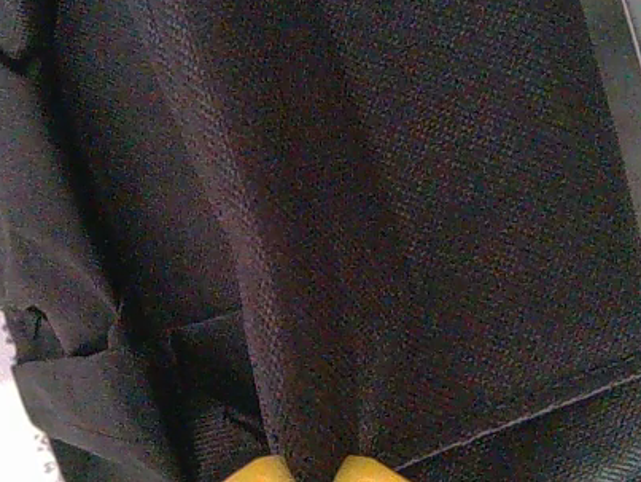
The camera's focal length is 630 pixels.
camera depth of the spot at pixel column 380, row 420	0.107m
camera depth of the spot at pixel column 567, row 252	0.120m
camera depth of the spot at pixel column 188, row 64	0.092m
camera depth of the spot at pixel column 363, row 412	0.102m
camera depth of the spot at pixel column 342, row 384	0.098m
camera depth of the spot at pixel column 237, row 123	0.092m
